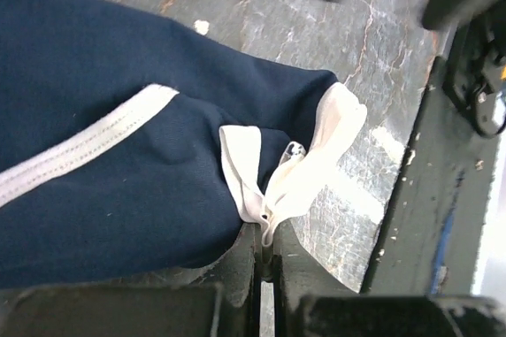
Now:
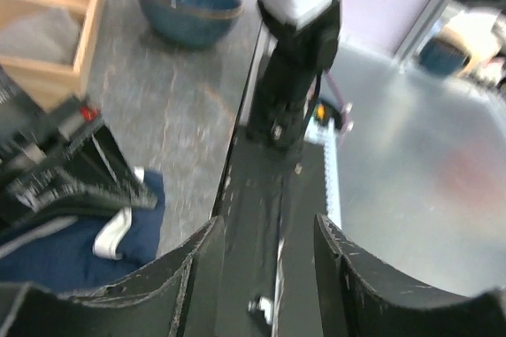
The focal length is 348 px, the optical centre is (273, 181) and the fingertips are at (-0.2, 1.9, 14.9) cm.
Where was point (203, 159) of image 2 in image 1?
[397, 103]
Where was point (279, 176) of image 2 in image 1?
[458, 167]
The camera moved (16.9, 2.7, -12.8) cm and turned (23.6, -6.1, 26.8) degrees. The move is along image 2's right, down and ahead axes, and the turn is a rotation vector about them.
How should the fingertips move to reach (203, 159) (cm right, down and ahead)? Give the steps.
In image 1: (397, 103)
Lens distortion: small
Corrected for the turn = (397, 103) rotated by (-23.6, 6.1, -26.8) degrees = (418, 186)
Disparity in x = 418 - 203 = 215 px
Pixels from centre = 418 - 273 = 145 px
Depth = (focal length * move right - pixels from centre * move ahead) / disparity = (348 * 16.9 - 145 * (-12.8)) / 215 = (5881.2 - (-1856)) / 215 = 7737.2 / 215 = 36.0 cm
Right of the camera = (x - centre x) * depth / focal length = (203 - 273) * 36.0 / 348 = -7.2 cm
Down from the camera = (y - centre y) * depth / focal length = (159 - 181) * 36.0 / 348 = -2.3 cm
From the fingertips = (right, down, depth) - fingertips = (-7.2, -2.3, 36.0) - (-0.2, 1.9, 14.9) = (-7.0, -4.2, 21.1) cm
Between the fingers? no
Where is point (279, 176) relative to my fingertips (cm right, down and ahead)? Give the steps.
In image 1: (458, 167)
Lens distortion: small
Corrected for the turn = (458, 167) rotated by (-23.6, 6.1, -26.8) degrees = (517, 213)
Disparity in x = 517 - 279 = 238 px
Pixels from centre = 517 - 273 = 244 px
Depth = (focal length * move right - pixels from centre * move ahead) / disparity = (348 * 16.9 - 244 * (-12.8)) / 238 = (5881.2 - (-3123.2)) / 238 = 9004.4 / 238 = 37.8 cm
Right of the camera = (x - centre x) * depth / focal length = (279 - 273) * 37.8 / 348 = 0.7 cm
Down from the camera = (y - centre y) * depth / focal length = (176 - 181) * 37.8 / 348 = -0.5 cm
From the fingertips = (right, down, depth) - fingertips = (0.7, -0.5, 37.8) - (-0.2, 1.9, 14.9) = (0.9, -2.4, 22.9) cm
Between the fingers? no
